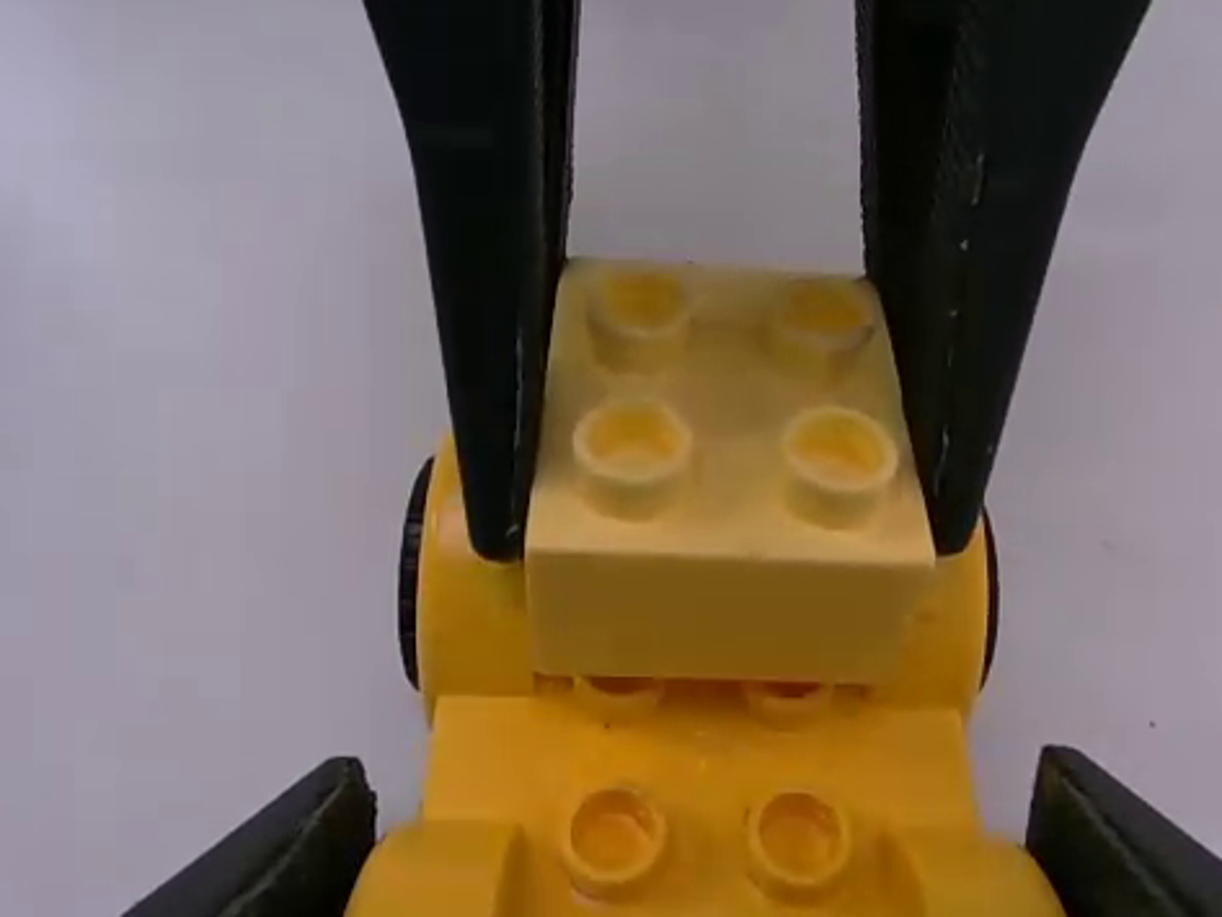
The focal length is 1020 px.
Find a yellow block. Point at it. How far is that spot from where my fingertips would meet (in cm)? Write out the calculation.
Where the fingertips would meet: at (705, 812), depth ~ 9.5 cm
Yellow block: at (727, 512), depth ~ 8.4 cm
Ahead = object depth - fingertip depth = 8.4 - 9.5 = -1.1 cm
Right of the fingertips ~ 0.2 cm
Down from the fingertips ~ -2.9 cm
Straight-line distance = sqrt(ahead**2 + right**2 + down**2) = sqrt((-1.1)**2 + 0.2**2 + (-2.9)**2) = 3.1 cm
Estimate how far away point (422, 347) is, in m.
0.159
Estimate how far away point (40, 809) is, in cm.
11.0
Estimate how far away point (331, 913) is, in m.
0.083
